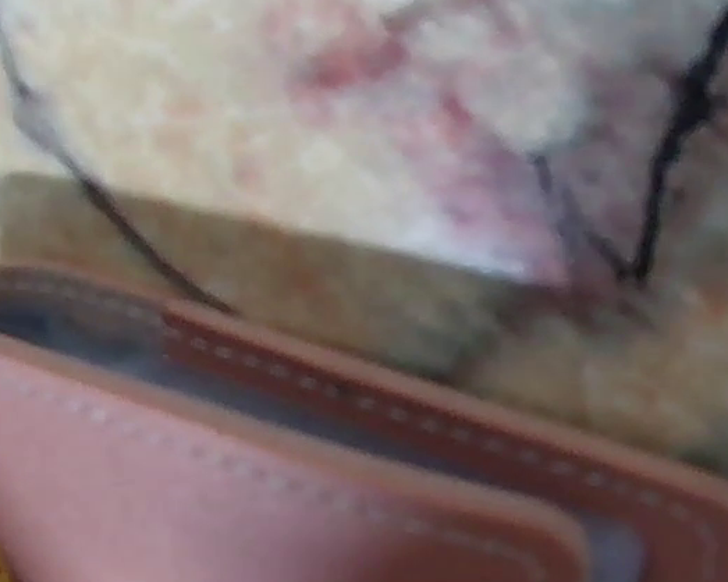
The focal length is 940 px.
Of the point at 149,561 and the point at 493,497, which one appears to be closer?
the point at 493,497

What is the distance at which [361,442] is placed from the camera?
0.267ft

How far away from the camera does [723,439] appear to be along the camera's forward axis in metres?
0.07

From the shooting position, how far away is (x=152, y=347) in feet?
0.29

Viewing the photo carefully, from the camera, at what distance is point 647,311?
6.8 centimetres

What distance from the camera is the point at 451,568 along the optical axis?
71 millimetres

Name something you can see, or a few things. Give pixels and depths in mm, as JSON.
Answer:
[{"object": "pale grey-blue sleeves", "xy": [615, 564], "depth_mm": 73}]

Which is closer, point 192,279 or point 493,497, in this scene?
point 493,497

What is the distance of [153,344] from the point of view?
0.09 meters

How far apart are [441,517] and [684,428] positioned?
2.1cm

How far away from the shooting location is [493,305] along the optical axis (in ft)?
0.24

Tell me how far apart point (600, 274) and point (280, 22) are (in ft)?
0.10

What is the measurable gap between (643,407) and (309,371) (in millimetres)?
29

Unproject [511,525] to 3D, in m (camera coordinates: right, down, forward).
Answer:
(0.011, 0.017, 0.067)

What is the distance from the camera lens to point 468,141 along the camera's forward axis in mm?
69

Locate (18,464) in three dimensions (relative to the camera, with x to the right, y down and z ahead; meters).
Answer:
(-0.037, 0.019, 0.094)

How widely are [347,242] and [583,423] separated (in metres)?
0.03
